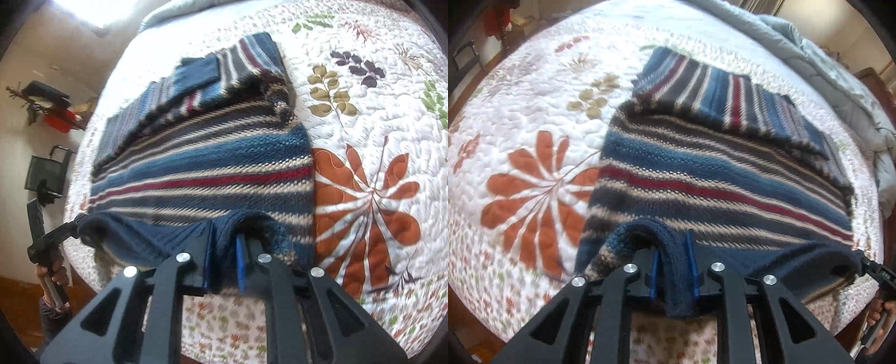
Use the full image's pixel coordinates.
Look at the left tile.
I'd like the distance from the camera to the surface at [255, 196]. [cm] 15.8 centimetres.
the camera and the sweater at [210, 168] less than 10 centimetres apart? Nope.
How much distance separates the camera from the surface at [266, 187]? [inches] 6.1 inches.
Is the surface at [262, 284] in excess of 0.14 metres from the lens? Nope.
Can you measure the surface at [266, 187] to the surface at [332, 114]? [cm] 11.3 centimetres.
